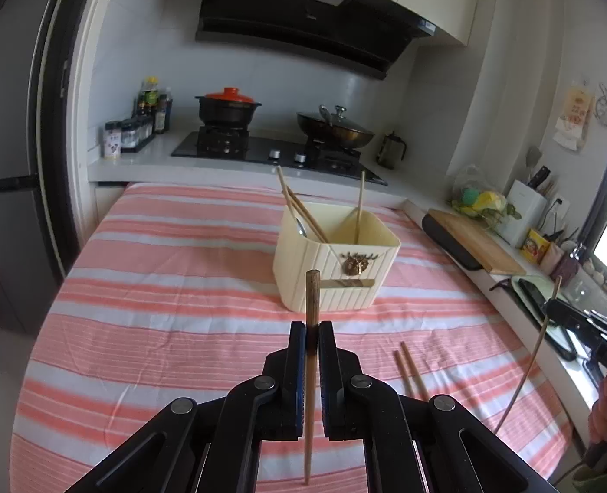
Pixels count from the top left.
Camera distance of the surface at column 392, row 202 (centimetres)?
87.5 centimetres

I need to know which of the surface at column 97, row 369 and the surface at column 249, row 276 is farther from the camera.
the surface at column 249, row 276

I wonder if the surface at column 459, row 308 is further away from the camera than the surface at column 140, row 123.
no

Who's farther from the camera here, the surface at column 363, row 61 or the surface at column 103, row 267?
the surface at column 363, row 61

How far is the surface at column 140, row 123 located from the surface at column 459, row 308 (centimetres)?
106.1 centimetres

